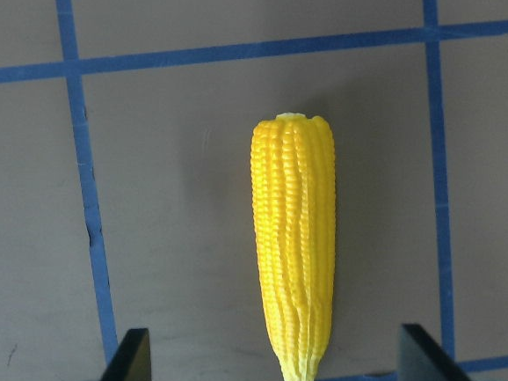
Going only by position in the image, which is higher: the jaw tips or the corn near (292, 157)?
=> In the image, the corn near (292, 157) appears higher than the jaw tips.
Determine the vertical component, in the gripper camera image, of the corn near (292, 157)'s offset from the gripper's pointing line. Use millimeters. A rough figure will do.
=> I'd say 68 mm up.
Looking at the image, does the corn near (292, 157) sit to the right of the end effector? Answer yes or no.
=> Yes
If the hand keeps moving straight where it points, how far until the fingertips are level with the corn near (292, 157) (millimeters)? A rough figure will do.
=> 78 mm in the pointing direction.
